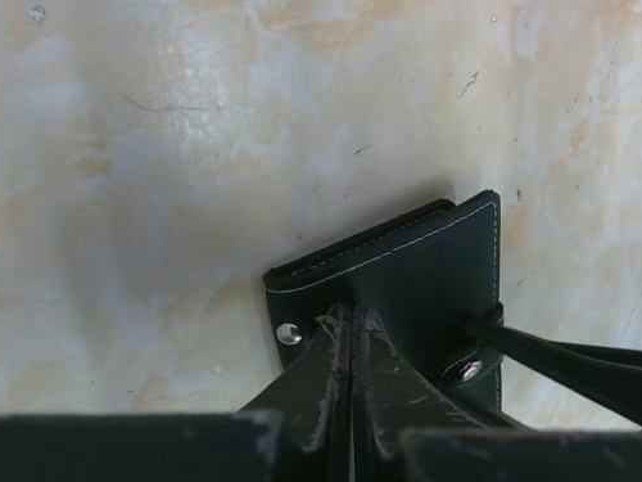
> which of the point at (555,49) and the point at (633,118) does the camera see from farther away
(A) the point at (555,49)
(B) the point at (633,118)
B
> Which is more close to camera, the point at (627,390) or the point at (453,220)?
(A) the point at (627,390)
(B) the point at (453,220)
A
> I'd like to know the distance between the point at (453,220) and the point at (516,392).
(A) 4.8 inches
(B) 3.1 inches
A
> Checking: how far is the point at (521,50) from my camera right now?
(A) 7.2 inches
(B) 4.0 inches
A
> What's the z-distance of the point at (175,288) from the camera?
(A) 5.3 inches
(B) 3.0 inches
A
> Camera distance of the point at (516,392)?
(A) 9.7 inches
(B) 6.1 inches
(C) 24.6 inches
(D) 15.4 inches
A
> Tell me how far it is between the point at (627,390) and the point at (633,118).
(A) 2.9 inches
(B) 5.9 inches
B
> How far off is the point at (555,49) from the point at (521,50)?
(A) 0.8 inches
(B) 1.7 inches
A
